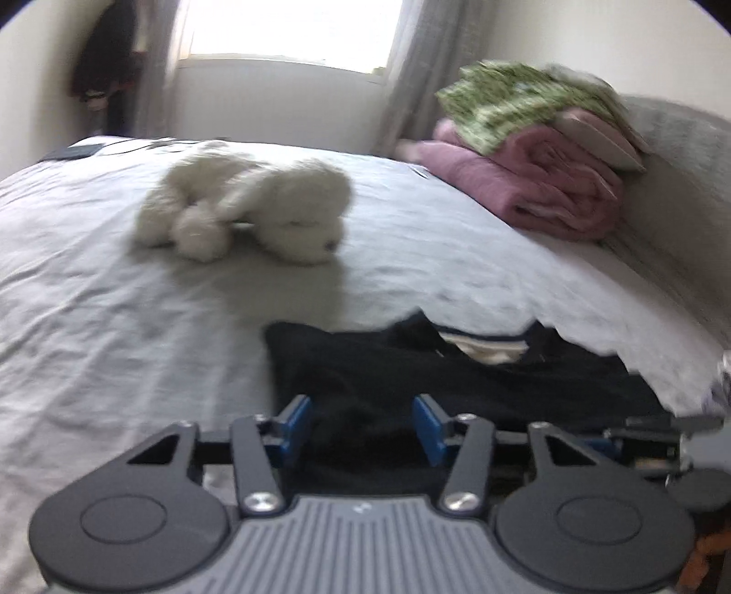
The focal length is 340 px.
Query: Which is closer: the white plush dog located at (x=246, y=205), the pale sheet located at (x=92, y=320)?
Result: pale sheet
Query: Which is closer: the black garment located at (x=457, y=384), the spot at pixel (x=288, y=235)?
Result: black garment located at (x=457, y=384)
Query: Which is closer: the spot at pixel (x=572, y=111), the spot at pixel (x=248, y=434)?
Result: spot at pixel (x=248, y=434)
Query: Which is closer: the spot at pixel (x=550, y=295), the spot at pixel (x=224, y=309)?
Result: spot at pixel (x=224, y=309)
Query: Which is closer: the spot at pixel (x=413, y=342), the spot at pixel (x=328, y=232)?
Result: spot at pixel (x=413, y=342)
